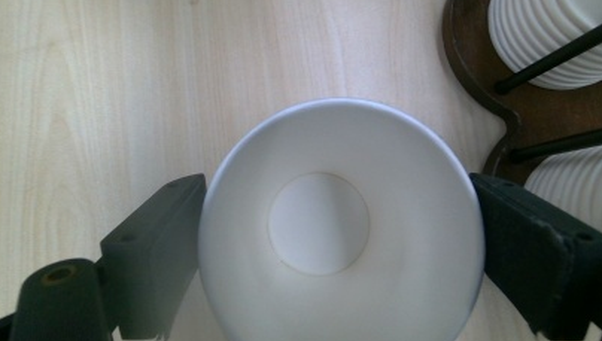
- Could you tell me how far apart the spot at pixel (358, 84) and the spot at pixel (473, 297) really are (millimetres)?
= 131
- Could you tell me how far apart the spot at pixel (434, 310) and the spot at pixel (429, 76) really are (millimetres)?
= 140
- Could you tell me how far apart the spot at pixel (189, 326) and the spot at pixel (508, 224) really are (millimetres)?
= 156
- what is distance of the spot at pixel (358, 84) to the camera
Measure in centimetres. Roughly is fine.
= 18
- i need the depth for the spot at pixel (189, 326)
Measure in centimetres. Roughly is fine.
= 17
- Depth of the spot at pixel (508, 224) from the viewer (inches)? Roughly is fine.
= 3
